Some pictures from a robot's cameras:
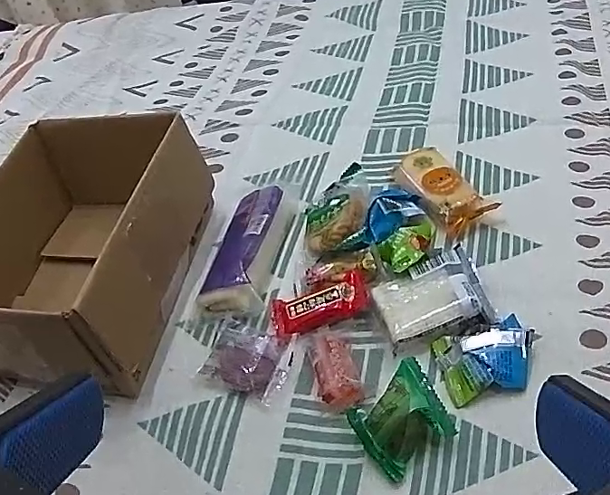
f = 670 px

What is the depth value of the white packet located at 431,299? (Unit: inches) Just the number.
16.6
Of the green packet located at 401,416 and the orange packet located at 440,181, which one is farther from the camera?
orange packet
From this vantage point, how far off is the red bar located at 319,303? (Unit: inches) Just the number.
17.7
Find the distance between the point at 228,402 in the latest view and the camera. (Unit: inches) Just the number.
16.9
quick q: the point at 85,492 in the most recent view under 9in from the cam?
No
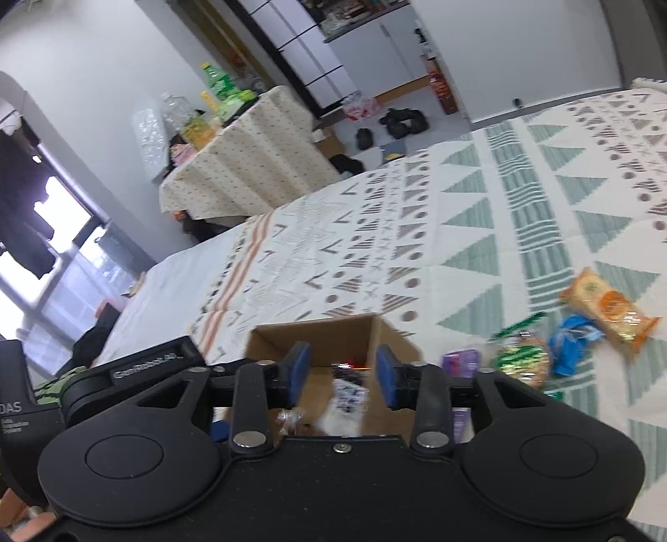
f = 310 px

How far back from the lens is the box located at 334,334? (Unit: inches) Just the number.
10.6
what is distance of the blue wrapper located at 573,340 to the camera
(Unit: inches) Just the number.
7.6
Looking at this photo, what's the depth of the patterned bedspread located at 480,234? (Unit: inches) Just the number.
14.3
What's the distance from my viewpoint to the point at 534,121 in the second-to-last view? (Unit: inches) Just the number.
22.6
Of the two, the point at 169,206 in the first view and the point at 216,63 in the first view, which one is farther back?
point at 216,63 in the first view
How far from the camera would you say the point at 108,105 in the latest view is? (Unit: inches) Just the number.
47.5
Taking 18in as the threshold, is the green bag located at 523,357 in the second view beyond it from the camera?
No
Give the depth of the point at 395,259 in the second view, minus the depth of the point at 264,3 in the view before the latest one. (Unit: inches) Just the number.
-17.9
